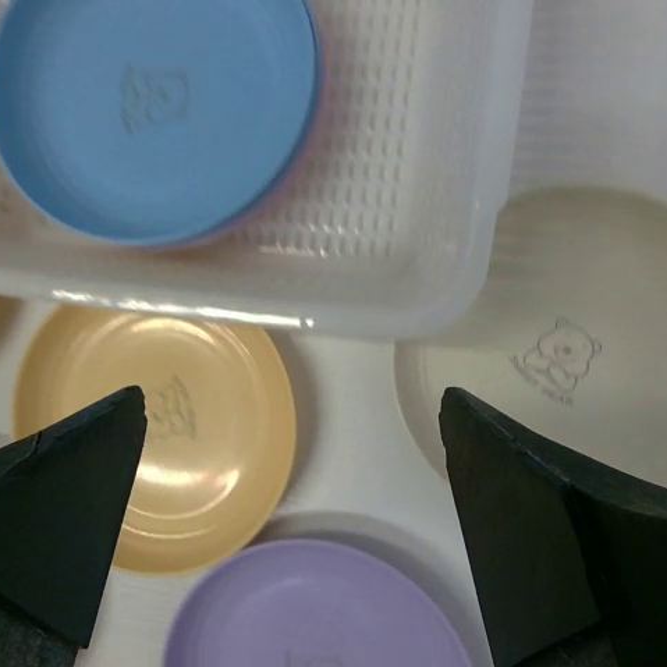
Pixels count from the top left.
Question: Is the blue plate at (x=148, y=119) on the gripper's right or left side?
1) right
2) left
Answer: 2)

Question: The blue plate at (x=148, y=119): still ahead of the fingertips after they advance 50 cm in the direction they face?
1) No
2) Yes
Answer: 1)

